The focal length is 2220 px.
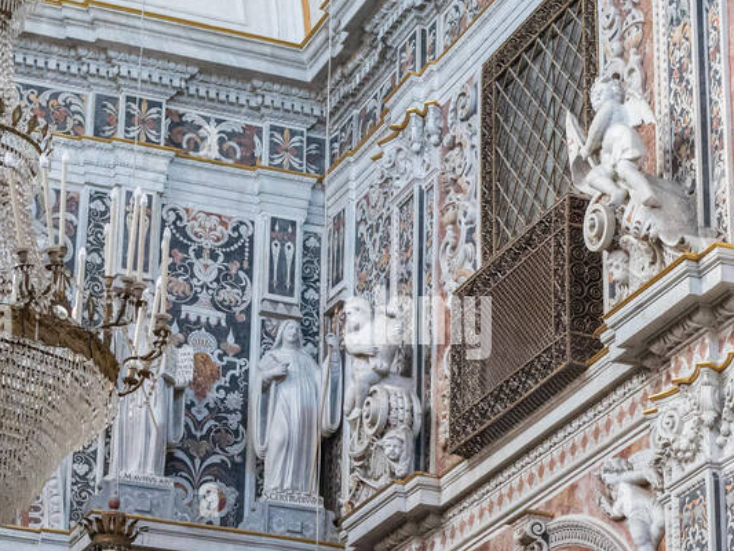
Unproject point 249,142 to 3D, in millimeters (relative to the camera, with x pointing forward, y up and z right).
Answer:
(16736, 995, -877)

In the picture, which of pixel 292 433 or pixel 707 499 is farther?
pixel 292 433

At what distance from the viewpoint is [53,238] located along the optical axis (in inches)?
377

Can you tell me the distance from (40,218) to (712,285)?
5.92 meters

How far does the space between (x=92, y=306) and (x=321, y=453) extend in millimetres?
6282

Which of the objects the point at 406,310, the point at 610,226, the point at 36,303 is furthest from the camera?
the point at 406,310

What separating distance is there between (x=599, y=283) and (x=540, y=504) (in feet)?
4.34

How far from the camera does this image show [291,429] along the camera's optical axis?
15.5 m

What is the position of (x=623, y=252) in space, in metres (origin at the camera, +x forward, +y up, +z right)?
(11.76, 0.12, 1.36)

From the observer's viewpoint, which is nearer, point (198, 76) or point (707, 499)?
point (707, 499)

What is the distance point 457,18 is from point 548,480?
3.74 m

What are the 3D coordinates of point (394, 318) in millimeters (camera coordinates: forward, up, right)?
(14699, -288, 183)

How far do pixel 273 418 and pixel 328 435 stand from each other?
41 cm

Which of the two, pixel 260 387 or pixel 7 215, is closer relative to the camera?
pixel 7 215

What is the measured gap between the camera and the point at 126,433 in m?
15.1

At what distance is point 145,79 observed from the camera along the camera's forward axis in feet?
54.3

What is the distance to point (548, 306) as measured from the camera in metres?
12.5

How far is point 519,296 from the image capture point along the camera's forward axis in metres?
12.9

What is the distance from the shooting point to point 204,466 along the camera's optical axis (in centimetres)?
1547

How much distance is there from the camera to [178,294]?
1589 cm

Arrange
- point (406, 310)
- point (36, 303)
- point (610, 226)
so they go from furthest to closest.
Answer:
point (406, 310)
point (610, 226)
point (36, 303)

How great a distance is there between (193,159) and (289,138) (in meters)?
0.82

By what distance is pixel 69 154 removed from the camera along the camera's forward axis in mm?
16258
